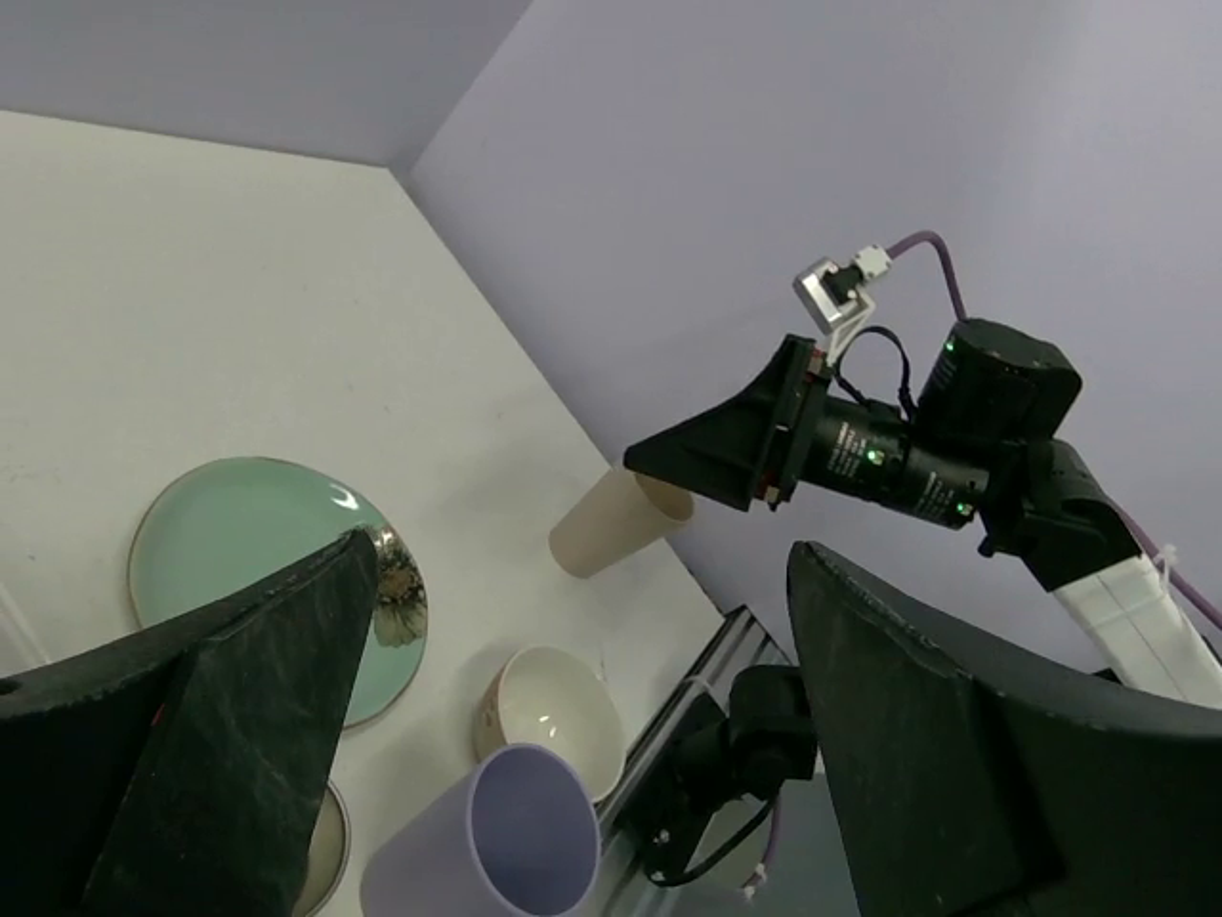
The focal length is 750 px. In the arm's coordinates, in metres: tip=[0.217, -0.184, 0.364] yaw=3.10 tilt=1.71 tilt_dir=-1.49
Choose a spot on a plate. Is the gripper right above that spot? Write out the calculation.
Plate: pixel (235, 520)
Going straight down, the gripper lands: below the image
Error right in the image ≈ -0.025 m
Error up in the image ≈ 0.253 m
Image right, in the arm's axes = (cos(yaw), sin(yaw)) = (cos(3.10), sin(3.10)) = (-0.999, 0.042)
Image up, in the arm's axes = (-sin(yaw), cos(yaw)) = (-0.042, -0.999)
Move = error right × image right + error up × image up = -0.025 × (-0.999, 0.042) + 0.253 × (-0.042, -0.999) = (0.014, -0.254) m
Target = tip + move = (0.217, -0.184) + (0.014, -0.254) = (0.231, -0.438) m
Distance to move = √(0.014² + (-0.254)²) = 0.254 m
Lined up (within 0.02 m)? 0.254 ≥ 0.02, so no
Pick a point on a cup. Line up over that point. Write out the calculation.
Cup: pixel (506, 841)
Going straight down, the gripper lands: below the image
Error right in the image ≈ 0.186 m
Error up in the image ≈ 0.090 m
Image right, in the arm's axes = (cos(yaw), sin(yaw)) = (cos(3.10), sin(3.10)) = (-0.999, 0.042)
Image up, in the arm's axes = (-sin(yaw), cos(yaw)) = (-0.042, -0.999)
Move = error right × image right + error up × image up = 0.186 × (-0.999, 0.042) + 0.090 × (-0.042, -0.999) = (-0.190, -0.082) m
Target = tip + move = (0.217, -0.184) + (-0.190, -0.082) = (0.027, -0.266) m
Distance to move = √((-0.190)² + (-0.082)²) = 0.207 m
Lined up before moving (within 0.02 m)? 0.207 ≥ 0.02, so no
